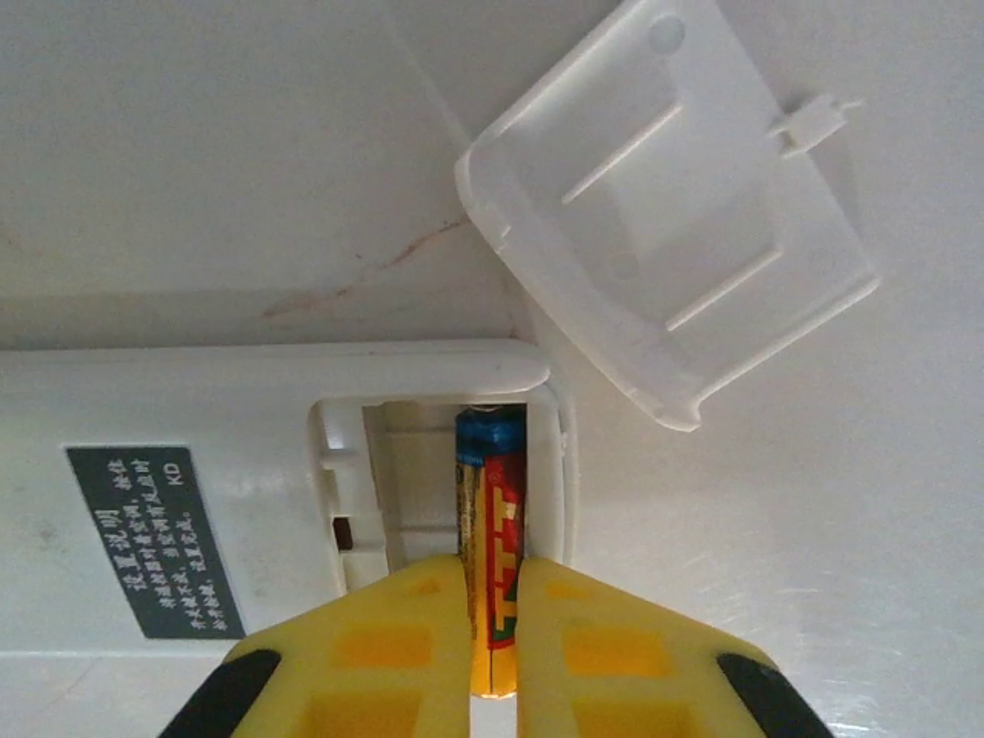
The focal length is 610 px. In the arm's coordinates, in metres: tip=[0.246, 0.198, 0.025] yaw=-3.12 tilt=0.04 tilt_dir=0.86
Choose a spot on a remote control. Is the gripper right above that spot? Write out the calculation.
Remote control: pixel (185, 417)
Going straight down, the gripper lands at: (499, 528)
Gap right in the image ≈ -0.042 m
Gap up in the image ≈ 0.030 m
Image right, in the arm's axes = (cos(yaw), sin(yaw)) = (cos(-3.12), sin(-3.12)) = (-1.000, -0.022)
Image up, in the arm's axes = (-sin(yaw), cos(yaw)) = (0.022, -1.000)
Move = gap right · image right + gap up · image up = -0.042 · (-1.000, -0.022) + 0.030 · (0.022, -1.000) = (0.043, -0.029) m
Goal = tip + move = (0.246, 0.198) + (0.043, -0.029) = (0.289, 0.169) m
Distance to move = √(0.043² + (-0.029)²) = 0.052 m
Lined up (within 0.02 m)? 0.052 ≥ 0.02, so no
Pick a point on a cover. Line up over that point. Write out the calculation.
Cover: pixel (678, 216)
Going straight down, the gripper lands at: (499, 528)
Gap right in the image ≈ 0.022 m
Gap up in the image ≈ 0.055 m
Image right, in the arm's axes = (cos(yaw), sin(yaw)) = (cos(-3.12), sin(-3.12)) = (-1.000, -0.022)
Image up, in the arm's axes = (-sin(yaw), cos(yaw)) = (0.022, -1.000)
Move = gap right · image right + gap up · image up = 0.022 · (-1.000, -0.022) + 0.055 · (0.022, -1.000) = (-0.021, -0.055) m
Goal = tip + move = (0.246, 0.198) + (-0.021, -0.055) = (0.225, 0.143) m
Distance to move = √((-0.021)² + (-0.055)²) = 0.059 m
Already lined up (within 0.02 m)? 0.059 ≥ 0.02, so no
